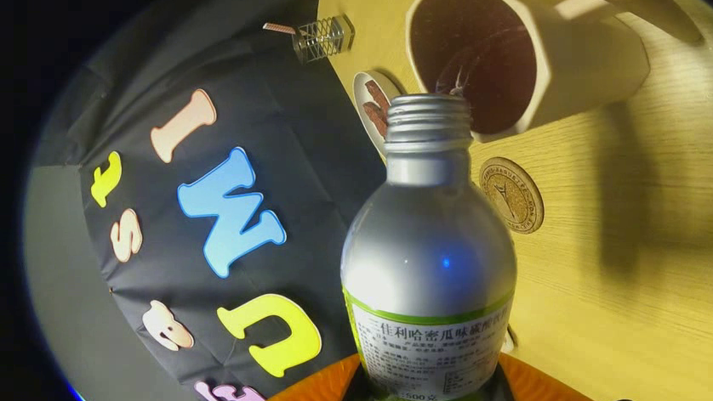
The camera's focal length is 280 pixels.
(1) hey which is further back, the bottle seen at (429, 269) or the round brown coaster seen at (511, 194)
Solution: The round brown coaster
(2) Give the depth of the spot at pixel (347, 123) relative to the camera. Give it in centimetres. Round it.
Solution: Approx. 77 cm
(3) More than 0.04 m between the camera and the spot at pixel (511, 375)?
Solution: Yes
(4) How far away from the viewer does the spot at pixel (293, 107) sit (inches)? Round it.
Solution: Approx. 31 in
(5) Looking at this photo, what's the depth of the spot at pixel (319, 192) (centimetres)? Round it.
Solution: Approx. 77 cm
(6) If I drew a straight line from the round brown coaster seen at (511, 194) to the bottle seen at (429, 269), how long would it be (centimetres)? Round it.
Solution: Approx. 28 cm
